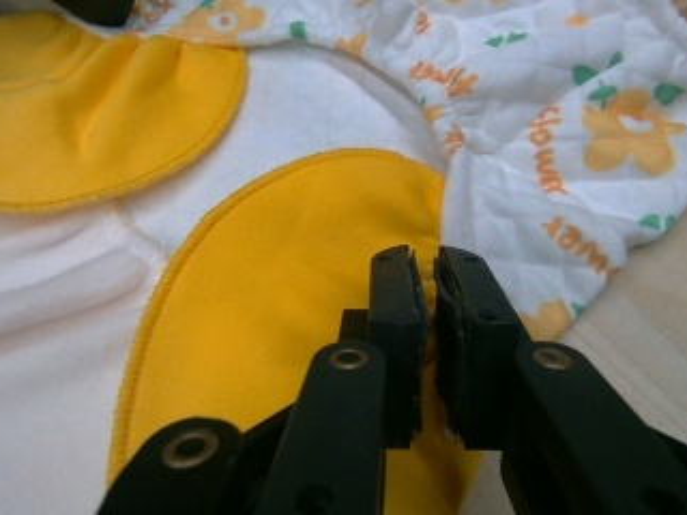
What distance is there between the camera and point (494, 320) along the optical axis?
7.0 cm

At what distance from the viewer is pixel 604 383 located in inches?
2.36

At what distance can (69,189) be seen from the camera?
13.7 centimetres

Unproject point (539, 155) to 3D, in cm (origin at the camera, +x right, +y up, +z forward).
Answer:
(4.8, 2.5, 10.9)

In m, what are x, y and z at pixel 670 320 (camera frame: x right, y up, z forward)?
(0.081, -0.016, 0.109)

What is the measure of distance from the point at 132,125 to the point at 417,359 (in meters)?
0.120

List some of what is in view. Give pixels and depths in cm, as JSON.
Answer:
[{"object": "garment", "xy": [574, 106], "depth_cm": 13.1}]

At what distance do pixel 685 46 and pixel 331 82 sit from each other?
110mm

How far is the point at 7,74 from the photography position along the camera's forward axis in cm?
16.1

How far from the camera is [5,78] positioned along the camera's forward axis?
160 mm

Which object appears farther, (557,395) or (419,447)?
(419,447)

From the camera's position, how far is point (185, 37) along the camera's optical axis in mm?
165

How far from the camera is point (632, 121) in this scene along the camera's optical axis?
0.422 feet

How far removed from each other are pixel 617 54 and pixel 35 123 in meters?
0.177

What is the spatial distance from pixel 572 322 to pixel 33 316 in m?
0.133

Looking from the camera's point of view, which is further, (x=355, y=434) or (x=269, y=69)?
(x=269, y=69)

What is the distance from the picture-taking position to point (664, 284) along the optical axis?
0.113 meters

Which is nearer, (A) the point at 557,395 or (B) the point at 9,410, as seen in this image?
(A) the point at 557,395
